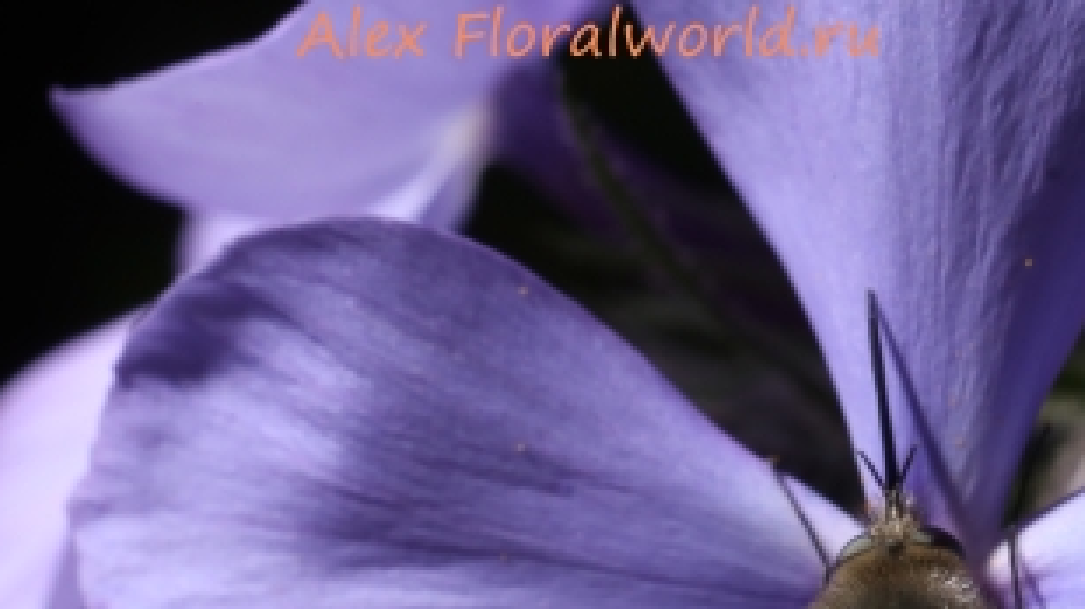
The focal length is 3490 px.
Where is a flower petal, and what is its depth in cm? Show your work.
Position in the image: (411, 537)
Edges: (75, 516), (845, 537)
Apparent span = sqrt((845 - 75)**2 + (537 - 516)**2) = 770 px
Physical span ~ 1.7 cm
Distance from the camera = focal length * physical span / apparent span = 3490 * 1.7 / 770 = 7.7 cm
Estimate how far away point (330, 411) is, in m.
0.076
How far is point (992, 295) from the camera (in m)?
0.078
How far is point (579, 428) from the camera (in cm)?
7.8
